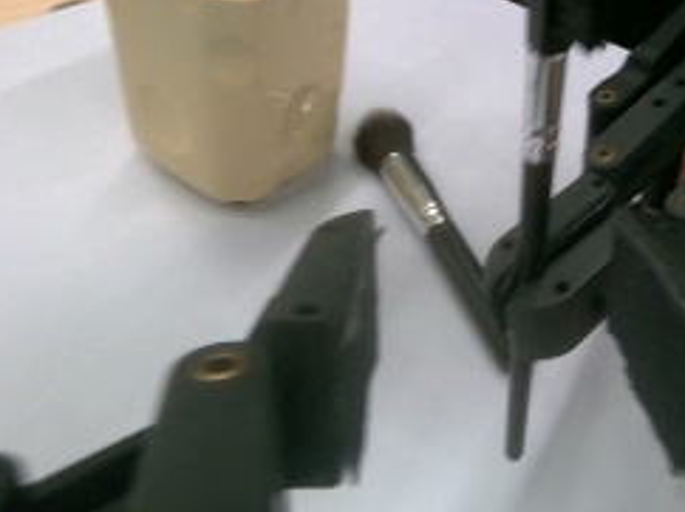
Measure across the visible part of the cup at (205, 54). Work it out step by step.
Real size ≈ 9.7 cm
Opposite edges: (120, 70), (346, 29)
Size in the image = √((346 − 120)² + (70 − 29)²) = 230 px
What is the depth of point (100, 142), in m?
0.31
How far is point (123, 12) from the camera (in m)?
0.24
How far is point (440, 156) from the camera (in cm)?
35.2
